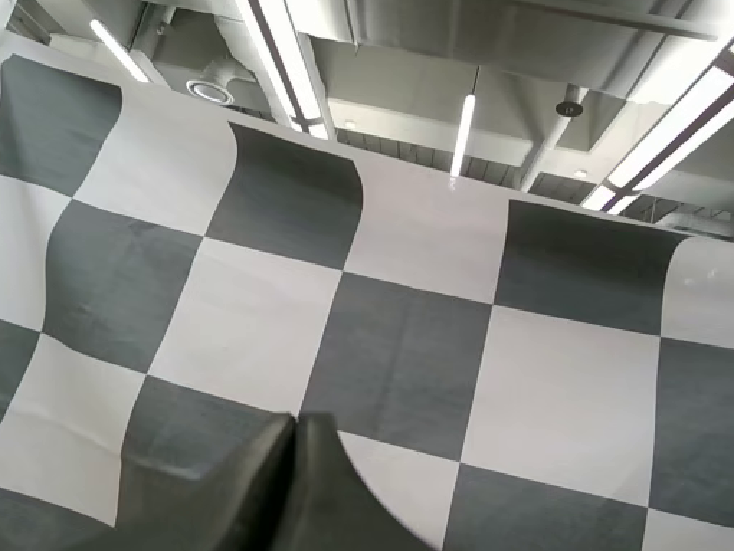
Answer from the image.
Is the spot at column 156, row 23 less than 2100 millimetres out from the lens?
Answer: No
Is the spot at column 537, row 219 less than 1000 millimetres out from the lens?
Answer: Yes
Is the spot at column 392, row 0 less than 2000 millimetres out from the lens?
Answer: No
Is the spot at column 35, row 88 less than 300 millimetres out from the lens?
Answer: No
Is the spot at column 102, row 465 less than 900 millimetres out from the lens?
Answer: Yes
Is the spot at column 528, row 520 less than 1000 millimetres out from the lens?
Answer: Yes
